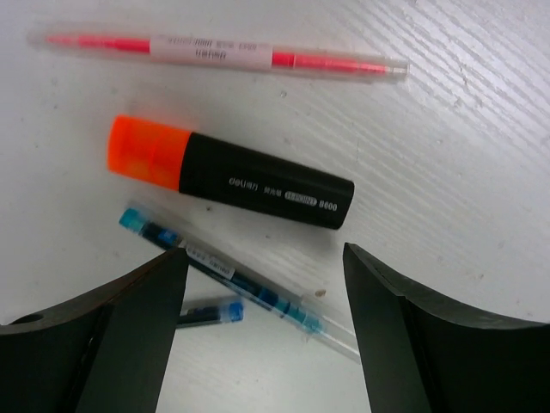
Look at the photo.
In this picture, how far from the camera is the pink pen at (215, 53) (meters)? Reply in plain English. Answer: The pink pen at (215, 53) lies at roughly 0.138 meters from the camera.
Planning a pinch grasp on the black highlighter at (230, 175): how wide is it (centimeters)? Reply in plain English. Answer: To fit around the black highlighter at (230, 175), the fingers should spread 2.5 centimeters.
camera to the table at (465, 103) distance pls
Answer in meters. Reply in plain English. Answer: The distance from the camera to the table at (465, 103) is 0.140 meters.
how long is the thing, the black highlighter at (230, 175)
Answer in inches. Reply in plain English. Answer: The estimate for the length of the black highlighter at (230, 175) is 4.1 inches.
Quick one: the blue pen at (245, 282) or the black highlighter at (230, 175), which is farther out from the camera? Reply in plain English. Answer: Of the black highlighter at (230, 175) and the blue pen at (245, 282), the one sitting further away is the blue pen.
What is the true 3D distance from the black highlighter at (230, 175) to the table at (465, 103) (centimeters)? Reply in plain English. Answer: The estimated distance from the table at (465, 103) to the black highlighter at (230, 175) is 10.2 centimeters.
